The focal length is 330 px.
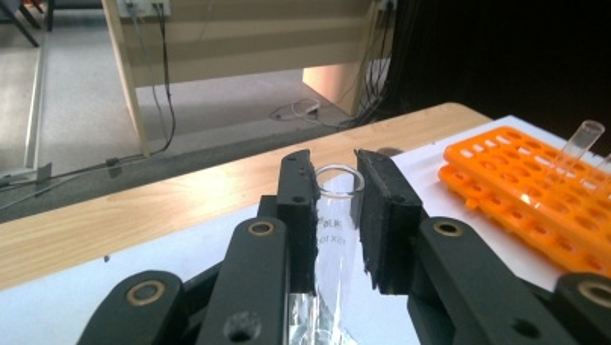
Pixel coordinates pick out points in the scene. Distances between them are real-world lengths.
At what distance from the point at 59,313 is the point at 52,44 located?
3265 millimetres

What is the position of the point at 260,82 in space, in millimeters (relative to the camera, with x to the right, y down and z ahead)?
(-308, -619, 2259)

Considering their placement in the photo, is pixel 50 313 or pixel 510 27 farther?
pixel 510 27

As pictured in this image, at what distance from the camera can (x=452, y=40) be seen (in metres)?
1.256

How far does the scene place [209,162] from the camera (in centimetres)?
150.0

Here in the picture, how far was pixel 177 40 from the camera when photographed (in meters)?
1.275

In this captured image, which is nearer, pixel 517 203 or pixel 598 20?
pixel 517 203

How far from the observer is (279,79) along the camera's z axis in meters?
2.335

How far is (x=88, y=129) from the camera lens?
5.455 feet

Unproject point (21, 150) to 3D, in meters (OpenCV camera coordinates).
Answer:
(-1.291, -0.100, 1.463)

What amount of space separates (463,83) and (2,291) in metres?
1.401

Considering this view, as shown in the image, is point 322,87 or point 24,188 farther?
point 322,87

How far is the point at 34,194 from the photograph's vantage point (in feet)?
4.101

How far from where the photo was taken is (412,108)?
1452 mm

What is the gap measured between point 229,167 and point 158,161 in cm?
122.4

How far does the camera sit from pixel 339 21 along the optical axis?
5.169ft

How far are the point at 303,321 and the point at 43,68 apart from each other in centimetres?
290.0
